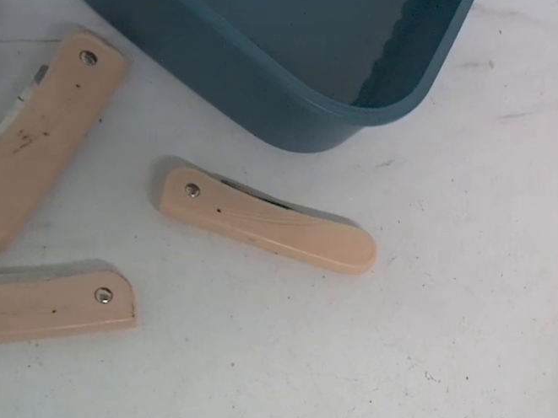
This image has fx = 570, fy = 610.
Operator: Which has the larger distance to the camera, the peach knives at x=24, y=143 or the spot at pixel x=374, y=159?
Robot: The spot at pixel x=374, y=159.
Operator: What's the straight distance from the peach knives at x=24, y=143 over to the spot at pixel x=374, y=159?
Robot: About 155 millimeters.
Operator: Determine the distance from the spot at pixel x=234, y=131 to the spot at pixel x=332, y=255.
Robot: About 69 millimeters.
